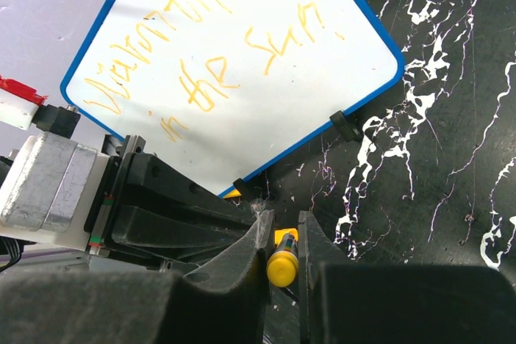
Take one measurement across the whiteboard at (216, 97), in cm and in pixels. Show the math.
Real span ≈ 32.2 cm
Endpoints: (64, 97), (373, 97)
Apparent span = 373 - 64 = 309 px
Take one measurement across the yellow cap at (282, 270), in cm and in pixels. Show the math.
Real span ≈ 1.0 cm
Endpoints: (282, 251), (282, 287)
Apparent span = 287 - 251 = 36 px
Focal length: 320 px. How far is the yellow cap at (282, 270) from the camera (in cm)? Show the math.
Distance from the camera = focal length × real span / apparent span = 320 × 1.0 / 36 = 8.9 cm
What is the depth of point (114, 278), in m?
0.033
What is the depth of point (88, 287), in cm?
3.2
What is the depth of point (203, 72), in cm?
29.8
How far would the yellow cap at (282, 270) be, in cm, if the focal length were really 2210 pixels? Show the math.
Distance from the camera = focal length × real span / apparent span = 2210 × 1.0 / 36 = 61.4 cm
